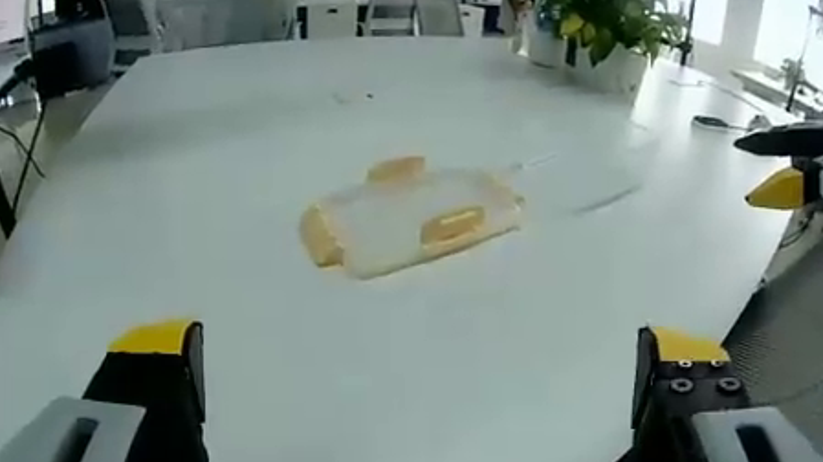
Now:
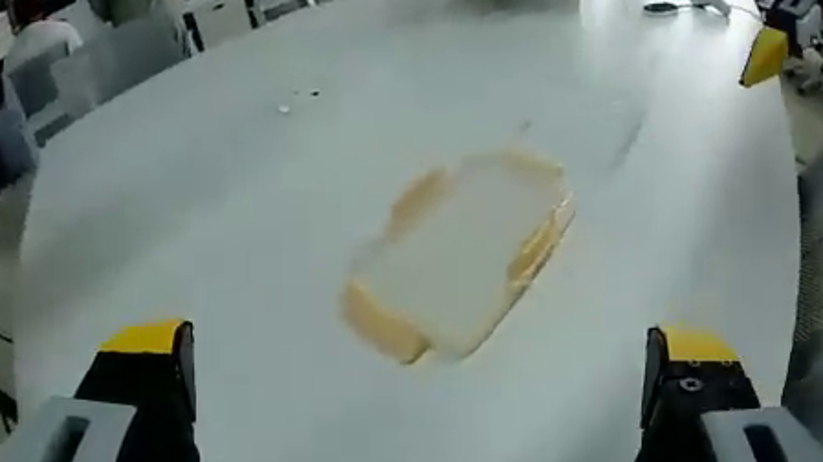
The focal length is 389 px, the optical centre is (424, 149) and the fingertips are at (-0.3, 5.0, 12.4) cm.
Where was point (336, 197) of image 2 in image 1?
[342, 160]
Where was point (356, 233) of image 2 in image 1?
[338, 182]
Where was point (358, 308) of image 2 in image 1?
[309, 224]
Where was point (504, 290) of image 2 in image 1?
[417, 249]
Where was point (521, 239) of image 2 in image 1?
[443, 212]
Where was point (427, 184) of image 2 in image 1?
[404, 165]
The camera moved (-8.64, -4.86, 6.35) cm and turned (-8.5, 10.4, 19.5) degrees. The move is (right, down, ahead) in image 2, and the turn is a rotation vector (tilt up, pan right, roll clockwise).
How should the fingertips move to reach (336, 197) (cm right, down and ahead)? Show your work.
Same point in image 1: (342, 160)
Lens distortion: small
With the camera's turn undone = (342, 160) rotated by (8.5, -10.4, -19.5) degrees = (265, 143)
Parallax in x = 265 − 336 = -71 px
Pixels from centre = 265 − 424 = -159 px
Depth = (focal length × move right − pixels from centre × move ahead) / parallax = (389 × (-8.64) − (-159) × 6.35) / (-71) = (-3360.96 − (-1009.65)) / (-71) = -2351.31 / (-71) = 33.1 cm
Right of the camera ≈ -7.6 cm
Down from the camera ≈ 4.2 cm
Offset = (right, down, depth) − fingertips = (-7.6, 4.2, 33.1) − (-0.3, 5.0, 12.4) = (-7.3, -0.8, 20.7) cm
If I closed now, would that point be between the fingertips? no
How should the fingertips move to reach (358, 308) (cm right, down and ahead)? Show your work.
Same point in image 1: (309, 224)
Lens distortion: small
With the camera's turn undone = (309, 224) rotated by (8.5, -10.4, -19.5) degrees = (257, 217)
Parallax in x = 257 − 358 = -101 px
Pixels from centre = 257 − 424 = -167 px
Depth = (focal length × move right − pixels from centre × move ahead) / parallax = (389 × (-8.64) − (-167) × 6.35) / (-101) = (-3360.96 − (-1060.45)) / (-101) = -2300.51 / (-101) = 22.8 cm
Right of the camera ≈ -4.1 cm
Down from the camera ≈ 10.0 cm
Offset = (right, down, depth) − fingertips = (-4.1, 10.0, 22.8) − (-0.3, 5.0, 12.4) = (-3.8, 5.0, 10.4) cm
If I closed now, would that point be between the fingertips? no
